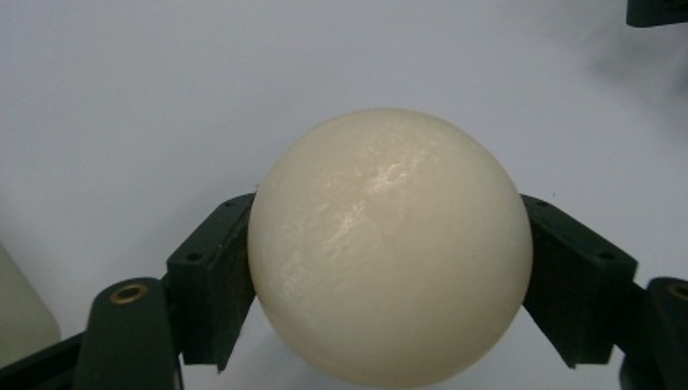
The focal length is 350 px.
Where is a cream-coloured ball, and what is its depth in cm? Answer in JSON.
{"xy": [390, 247], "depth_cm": 6.7}
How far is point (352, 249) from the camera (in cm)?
6.8
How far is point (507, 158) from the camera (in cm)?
20.0
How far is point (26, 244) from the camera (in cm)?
17.3
